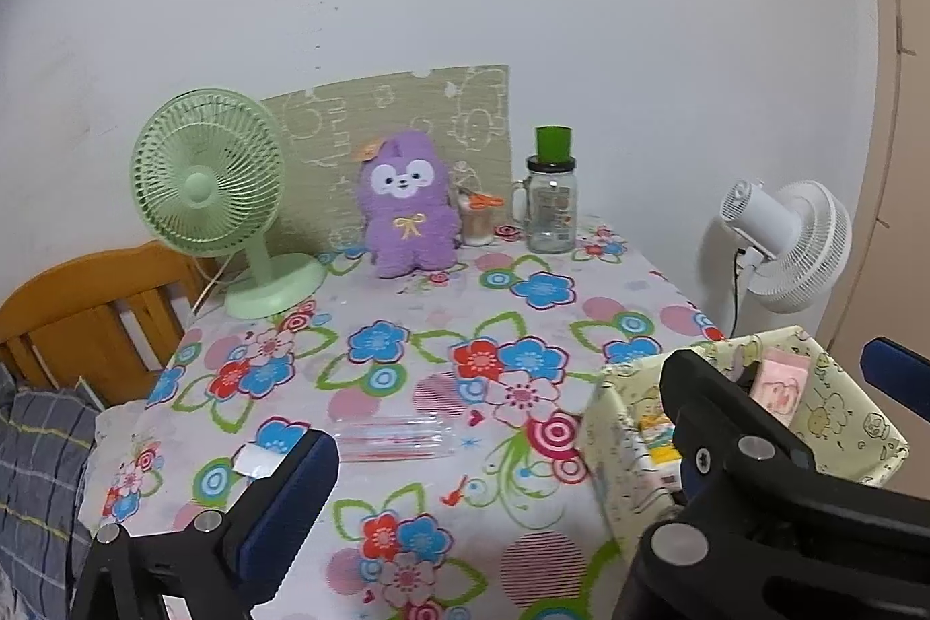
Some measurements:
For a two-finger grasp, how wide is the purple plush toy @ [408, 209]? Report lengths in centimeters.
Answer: Around 13.4 cm.
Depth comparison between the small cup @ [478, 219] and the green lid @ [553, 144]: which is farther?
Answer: The small cup.
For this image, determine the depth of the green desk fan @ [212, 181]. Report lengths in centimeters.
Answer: Around 36.6 cm.
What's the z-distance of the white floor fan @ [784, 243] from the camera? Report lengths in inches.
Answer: Around 26.4 in.
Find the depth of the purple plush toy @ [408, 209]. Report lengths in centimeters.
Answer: Around 56.1 cm.
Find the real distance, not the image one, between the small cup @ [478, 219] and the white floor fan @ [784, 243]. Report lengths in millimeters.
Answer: Around 589 mm.
